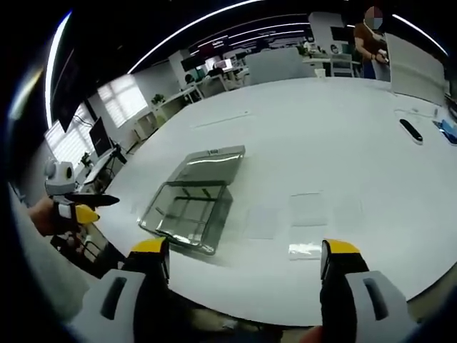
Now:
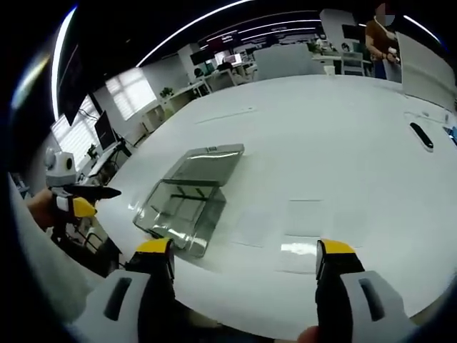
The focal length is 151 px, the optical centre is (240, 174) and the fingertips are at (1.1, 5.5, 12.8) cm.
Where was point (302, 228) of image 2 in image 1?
[307, 219]
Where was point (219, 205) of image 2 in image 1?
[227, 204]
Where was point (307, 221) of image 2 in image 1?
[311, 213]
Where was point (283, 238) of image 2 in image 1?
[290, 229]
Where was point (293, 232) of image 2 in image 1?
[299, 223]
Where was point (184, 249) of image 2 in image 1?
[195, 248]
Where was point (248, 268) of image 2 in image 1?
[259, 260]
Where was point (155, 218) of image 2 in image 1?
[160, 220]
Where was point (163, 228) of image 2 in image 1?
[170, 229]
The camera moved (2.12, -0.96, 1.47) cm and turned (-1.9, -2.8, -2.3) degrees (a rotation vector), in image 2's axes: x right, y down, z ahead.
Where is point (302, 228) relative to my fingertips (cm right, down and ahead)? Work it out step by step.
Match in image 1: (307, 219)
Lens distortion: large, but it mostly cancels out here
Corrected for the turn = (307, 219) rotated by (1.9, 2.8, 2.3) degrees = (314, 217)
Parallax in x = 314 - 302 = 12 px
Pixels from centre = 314 - 240 = 74 px
Depth = (focal length × move right - pixels from centre × move ahead) / parallax = (151 × 2.12 - 74 × 1.47) / 12 = (320.12 - 108.78) / 12 = 211.34 / 12 = 17.6 cm
Right of the camera ≈ 8.1 cm
Down from the camera ≈ 7.0 cm
From the fingertips = (right, down, depth) - fingertips = (8.1, 7.0, 17.6) - (1.1, 5.5, 12.8) = (7.0, 1.5, 4.8) cm
Between the fingers? no
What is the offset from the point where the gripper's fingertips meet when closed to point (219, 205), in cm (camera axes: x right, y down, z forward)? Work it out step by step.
Match in image 1: (227, 204)
Lens distortion: small
Corrected for the turn = (227, 204) rotated by (1.9, 2.8, 2.3) degrees = (233, 198)
Parallax in x = 233 - 219 = 14 px
Pixels from centre = 233 - 240 = -7 px
Depth = (focal length × move right - pixels from centre × move ahead) / parallax = (151 × 2.12 - (-7) × 1.47) / 14 = (320.12 - (-10.29)) / 14 = 330.41 / 14 = 23.6 cm
Right of the camera ≈ -3.4 cm
Down from the camera ≈ 5.0 cm
From the fingertips = (right, down, depth) - fingertips = (-3.4, 5.0, 23.6) - (1.1, 5.5, 12.8) = (-4.5, -0.5, 10.8) cm
Between the fingers? no
